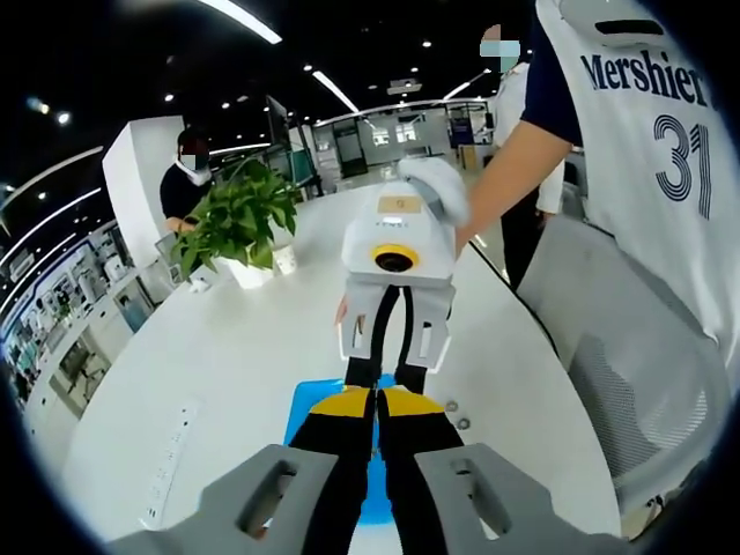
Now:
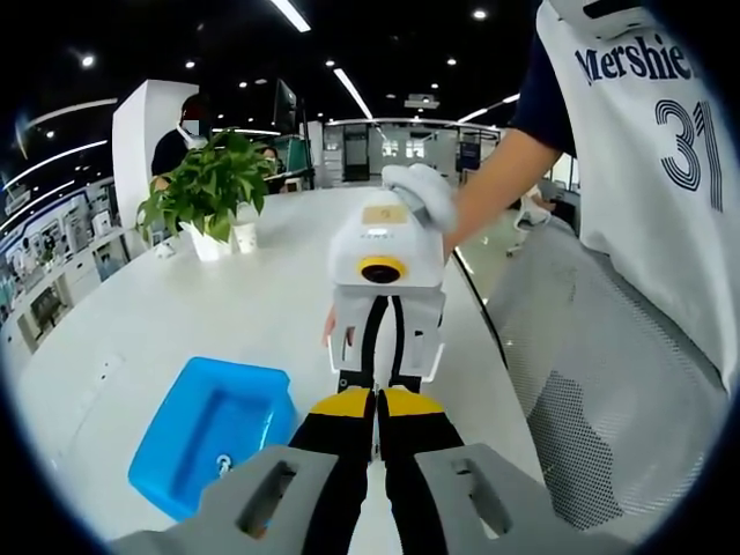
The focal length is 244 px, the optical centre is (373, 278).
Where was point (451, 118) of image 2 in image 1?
[436, 97]
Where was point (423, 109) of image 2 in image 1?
[407, 93]
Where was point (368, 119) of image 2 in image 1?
[354, 113]
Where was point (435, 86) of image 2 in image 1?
[415, 69]
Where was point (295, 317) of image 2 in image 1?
hidden
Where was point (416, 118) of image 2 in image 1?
[402, 103]
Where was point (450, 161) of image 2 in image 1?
[443, 139]
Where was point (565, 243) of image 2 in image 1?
[577, 228]
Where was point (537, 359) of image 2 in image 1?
[567, 324]
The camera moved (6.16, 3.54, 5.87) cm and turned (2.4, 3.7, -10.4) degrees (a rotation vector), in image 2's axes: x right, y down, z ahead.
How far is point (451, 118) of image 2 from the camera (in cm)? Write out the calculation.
Same point in image 1: (436, 97)
Lens distortion: too large to triangulate
Depth by eye ~ 481.4 cm
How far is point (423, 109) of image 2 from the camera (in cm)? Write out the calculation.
Same point in image 1: (407, 93)
Lens distortion: too large to triangulate
Depth by eye ~ 462.1 cm
